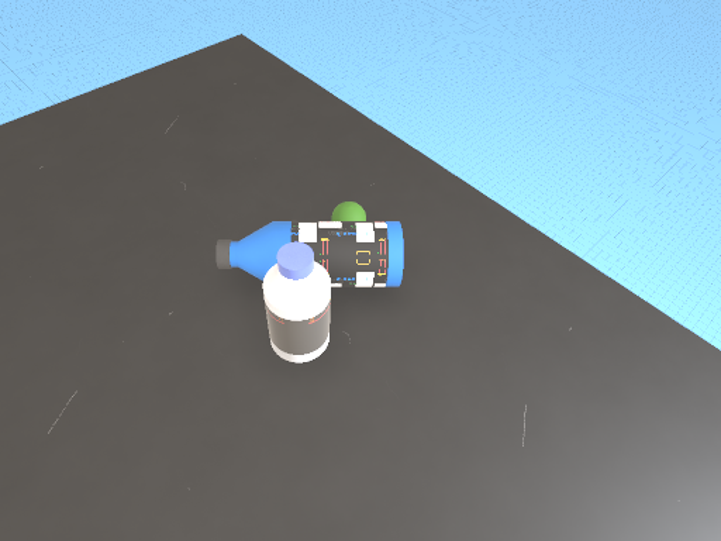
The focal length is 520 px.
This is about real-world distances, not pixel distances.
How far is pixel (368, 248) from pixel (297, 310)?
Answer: about 0.11 m
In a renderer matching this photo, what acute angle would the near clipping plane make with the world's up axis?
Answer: about 52°
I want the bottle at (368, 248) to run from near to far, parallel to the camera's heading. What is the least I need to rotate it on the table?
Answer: about 82°
